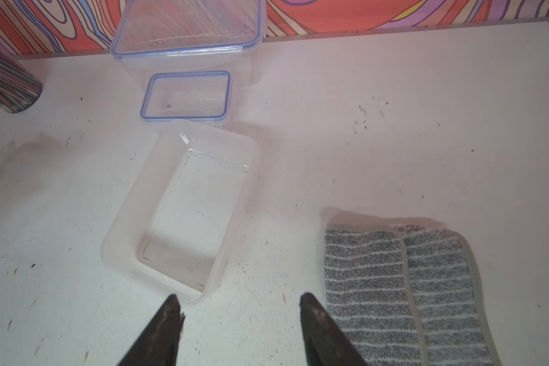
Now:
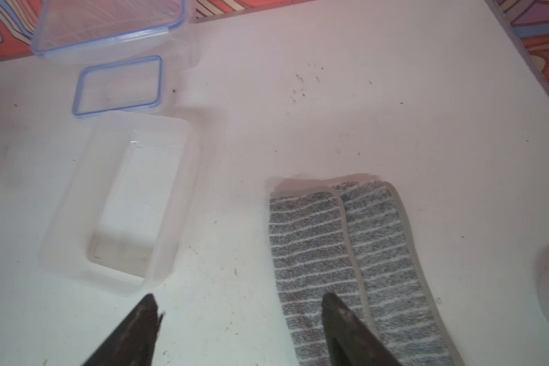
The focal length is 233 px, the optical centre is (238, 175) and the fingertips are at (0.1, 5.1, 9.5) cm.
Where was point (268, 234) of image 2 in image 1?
[324, 265]
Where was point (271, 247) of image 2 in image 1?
[325, 280]
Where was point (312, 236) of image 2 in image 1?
[370, 276]
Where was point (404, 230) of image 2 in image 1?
[474, 287]
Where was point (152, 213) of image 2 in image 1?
[203, 223]
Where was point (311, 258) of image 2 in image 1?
[368, 300]
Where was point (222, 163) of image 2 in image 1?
[278, 184]
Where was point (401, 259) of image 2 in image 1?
[467, 317]
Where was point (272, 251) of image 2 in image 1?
[326, 285]
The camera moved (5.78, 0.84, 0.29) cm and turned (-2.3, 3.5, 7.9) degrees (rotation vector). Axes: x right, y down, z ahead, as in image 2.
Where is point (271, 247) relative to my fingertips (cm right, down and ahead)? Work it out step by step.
Same point in image 1: (325, 280)
Lens distortion: small
With the camera's turn undone = (325, 280) rotated by (2.3, -3.5, -7.9) degrees = (320, 255)
Disparity in x = 320 − 271 = 49 px
Pixels from centre = 320 − 238 = 82 px
Depth = (focal length × move right − pixels from centre × move ahead) ÷ disparity = (233 × 5.78 − 82 × 0.29) ÷ 49 = (1346.74 − 23.78) ÷ 49 = 1322.96 ÷ 49 = 27.0 cm
Right of the camera ≈ 3.8 cm
Down from the camera ≈ 7.9 cm
From the fingertips = (right, down, depth) − fingertips = (3.8, 7.9, 27.0) − (0.1, 5.1, 9.5) = (3.7, 2.8, 17.5) cm
Would the fingertips close on that exact spot? no
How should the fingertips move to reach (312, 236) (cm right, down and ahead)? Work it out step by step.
Same point in image 1: (370, 276)
Lens distortion: small
With the camera's turn undone = (370, 276) rotated by (2.3, -3.5, -7.9) degrees = (361, 245)
Disparity in x = 361 − 312 = 49 px
Pixels from centre = 361 − 238 = 123 px
Depth = (focal length × move right − pixels from centre × move ahead) ÷ disparity = (233 × 5.78 − 123 × 0.29) ÷ 49 = (1346.74 − 35.67) ÷ 49 = 1311.07 ÷ 49 = 26.8 cm
Right of the camera ≈ 8.4 cm
Down from the camera ≈ 6.5 cm
From the fingertips = (right, down, depth) − fingertips = (8.4, 6.5, 26.8) − (0.1, 5.1, 9.5) = (8.3, 1.4, 17.3) cm
Would the fingertips close on that exact spot? no
